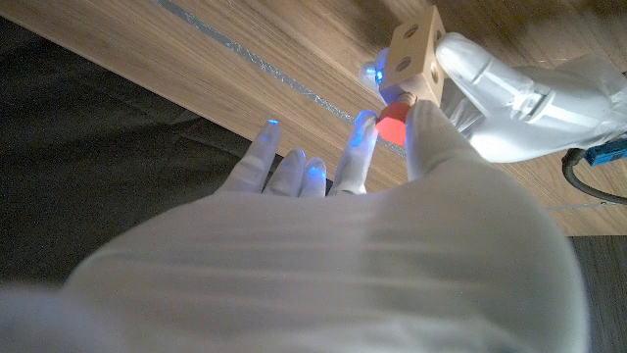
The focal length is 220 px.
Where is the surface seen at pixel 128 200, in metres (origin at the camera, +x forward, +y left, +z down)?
(0.431, 0.374, 0.030)

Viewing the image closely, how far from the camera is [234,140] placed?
55.7 centimetres

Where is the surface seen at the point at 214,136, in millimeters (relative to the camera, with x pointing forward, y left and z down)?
(535, 254, -107)

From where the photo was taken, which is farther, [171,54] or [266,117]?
[266,117]

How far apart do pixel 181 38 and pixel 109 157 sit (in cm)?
26.9

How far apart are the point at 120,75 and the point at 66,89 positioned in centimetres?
8.9

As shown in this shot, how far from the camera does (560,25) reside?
219 millimetres

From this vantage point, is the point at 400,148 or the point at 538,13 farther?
the point at 400,148

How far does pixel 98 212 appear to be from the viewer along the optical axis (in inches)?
15.97

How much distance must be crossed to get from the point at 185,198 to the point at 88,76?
287 millimetres

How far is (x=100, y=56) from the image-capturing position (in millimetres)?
418

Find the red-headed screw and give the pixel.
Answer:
(394, 125)

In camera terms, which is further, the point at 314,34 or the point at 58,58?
the point at 58,58

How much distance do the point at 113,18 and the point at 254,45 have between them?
0.226 m

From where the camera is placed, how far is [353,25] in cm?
26.5

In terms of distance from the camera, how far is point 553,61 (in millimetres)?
248

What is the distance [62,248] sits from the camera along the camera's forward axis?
37.3 cm

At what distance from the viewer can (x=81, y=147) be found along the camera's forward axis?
410 millimetres
